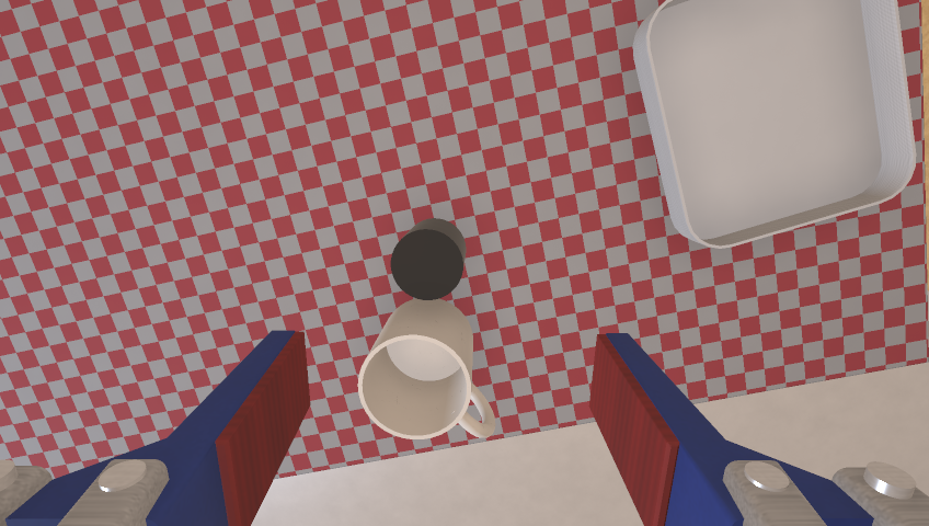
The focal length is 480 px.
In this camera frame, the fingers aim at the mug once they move down.
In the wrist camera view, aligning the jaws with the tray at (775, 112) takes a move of 237 mm to the right and 54 mm up.
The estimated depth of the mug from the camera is 408 mm.
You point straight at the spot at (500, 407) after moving 39 mm to the right and 190 mm down.
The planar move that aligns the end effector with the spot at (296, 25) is 115 mm to the left and 115 mm up.
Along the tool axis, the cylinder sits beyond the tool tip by 224 mm.
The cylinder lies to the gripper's left.
